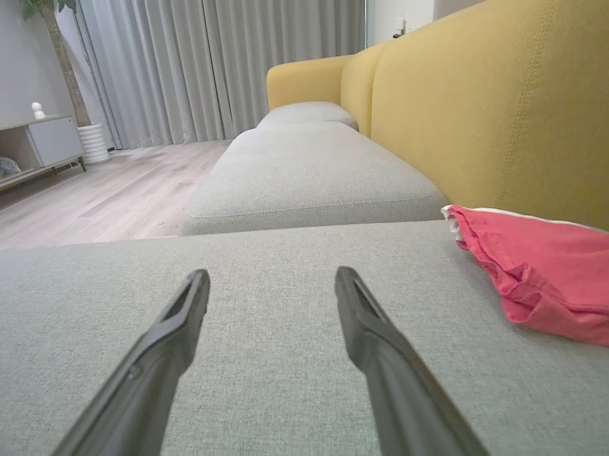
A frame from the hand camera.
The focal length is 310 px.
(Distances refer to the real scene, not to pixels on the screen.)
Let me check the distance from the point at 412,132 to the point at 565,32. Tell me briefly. Straight line: 487 millimetres.
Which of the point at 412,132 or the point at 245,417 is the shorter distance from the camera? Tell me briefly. That's the point at 245,417.
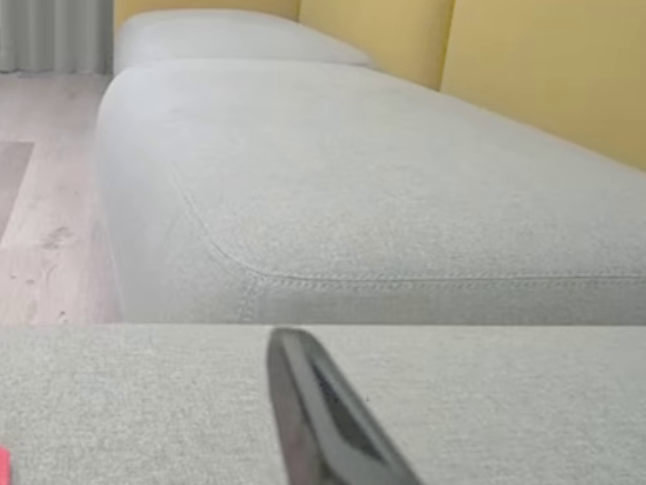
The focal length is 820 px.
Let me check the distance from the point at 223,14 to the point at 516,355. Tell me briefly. Straight line: 2239 millimetres.
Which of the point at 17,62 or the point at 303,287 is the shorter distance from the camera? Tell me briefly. That's the point at 303,287.
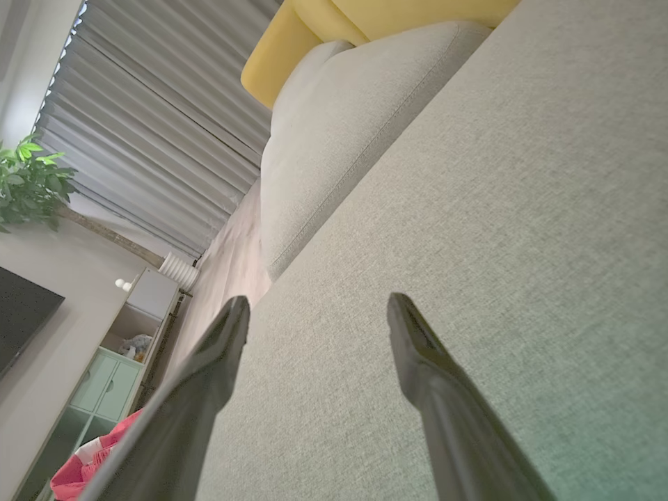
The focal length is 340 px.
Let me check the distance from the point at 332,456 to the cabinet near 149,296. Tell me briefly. Straight line: 2979 millimetres.
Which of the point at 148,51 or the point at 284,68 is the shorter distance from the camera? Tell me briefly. That's the point at 284,68.
